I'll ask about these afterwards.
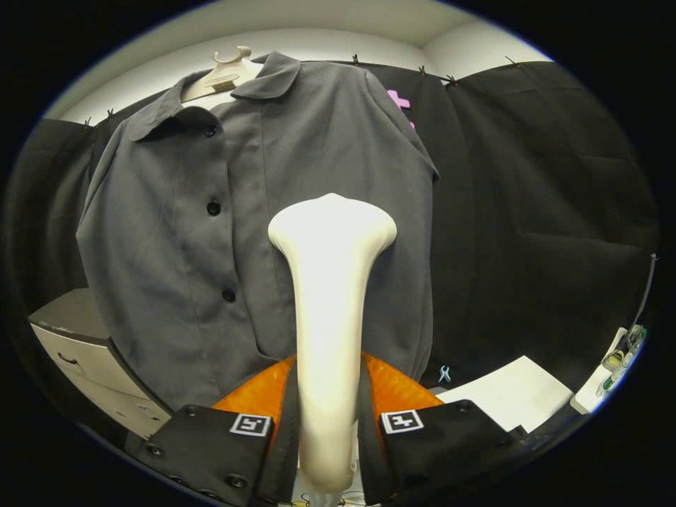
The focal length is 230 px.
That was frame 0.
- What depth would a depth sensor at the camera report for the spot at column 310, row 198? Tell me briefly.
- 9.5 inches.
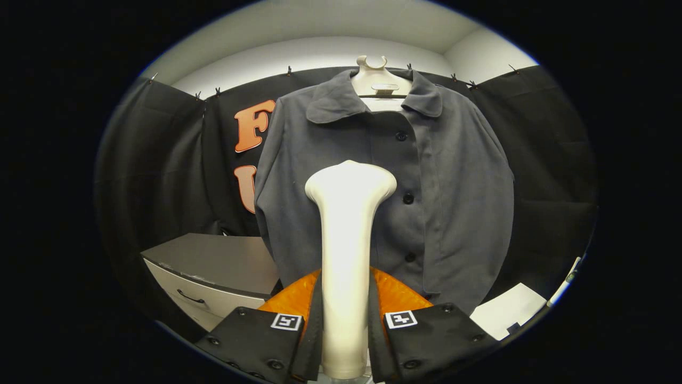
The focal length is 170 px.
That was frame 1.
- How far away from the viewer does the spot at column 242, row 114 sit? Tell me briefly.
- The camera is 38.2 inches from the spot at column 242, row 114.
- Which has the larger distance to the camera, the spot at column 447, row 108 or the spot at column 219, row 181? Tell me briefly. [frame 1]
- I think the spot at column 219, row 181.
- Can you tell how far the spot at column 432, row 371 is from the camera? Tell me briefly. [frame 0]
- Around 49.4 inches.
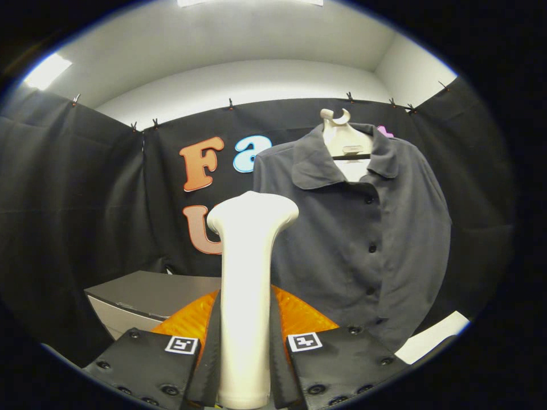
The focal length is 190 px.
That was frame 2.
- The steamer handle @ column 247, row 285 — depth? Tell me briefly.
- Estimated at 4.2 inches.
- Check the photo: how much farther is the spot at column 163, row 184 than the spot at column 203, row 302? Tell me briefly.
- The gap is 43.4 inches.
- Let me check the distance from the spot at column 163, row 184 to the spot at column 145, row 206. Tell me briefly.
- approx 9.2 inches
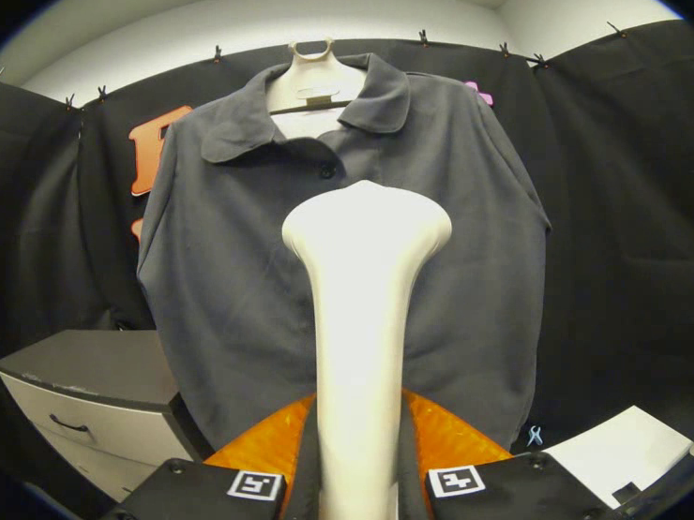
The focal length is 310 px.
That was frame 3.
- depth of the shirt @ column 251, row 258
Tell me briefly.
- It's about 12.9 inches away.
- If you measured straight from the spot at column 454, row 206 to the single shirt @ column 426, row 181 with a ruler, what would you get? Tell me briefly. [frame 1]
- Roughly 2.9 inches.
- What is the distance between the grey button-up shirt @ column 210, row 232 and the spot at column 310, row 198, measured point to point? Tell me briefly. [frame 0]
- 4.6 inches
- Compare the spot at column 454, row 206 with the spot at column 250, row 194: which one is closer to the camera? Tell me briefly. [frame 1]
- The closer one is the spot at column 454, row 206.
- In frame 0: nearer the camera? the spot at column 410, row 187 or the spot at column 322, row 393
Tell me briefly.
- Closer: the spot at column 322, row 393
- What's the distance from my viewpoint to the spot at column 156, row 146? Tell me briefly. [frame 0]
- About 7.9 inches from the camera.
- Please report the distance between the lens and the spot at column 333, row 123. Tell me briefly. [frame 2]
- It's roughly 16.6 inches from the lens.
